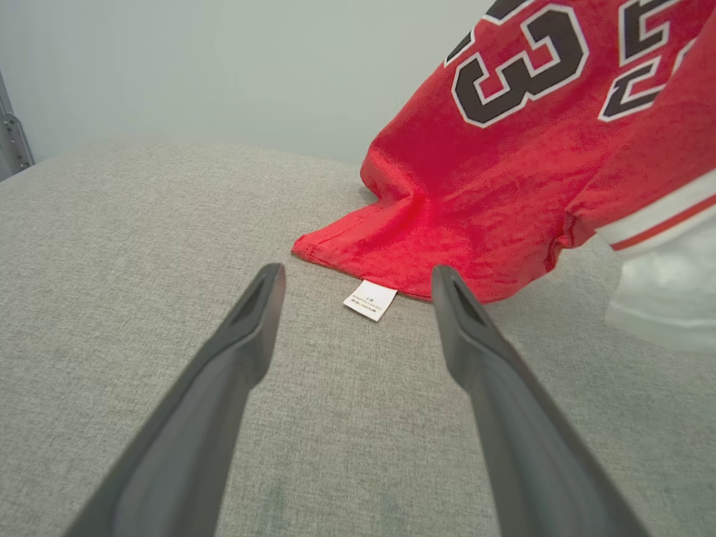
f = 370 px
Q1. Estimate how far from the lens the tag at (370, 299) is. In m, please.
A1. 0.249 metres

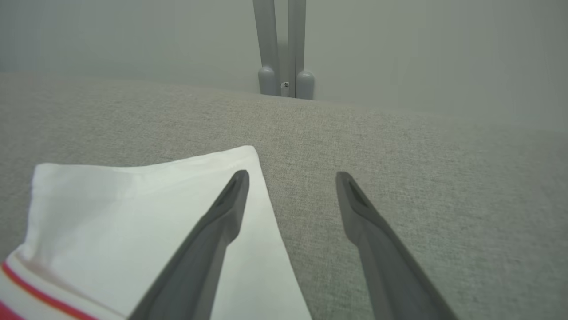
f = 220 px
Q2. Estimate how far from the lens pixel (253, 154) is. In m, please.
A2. 0.177 metres

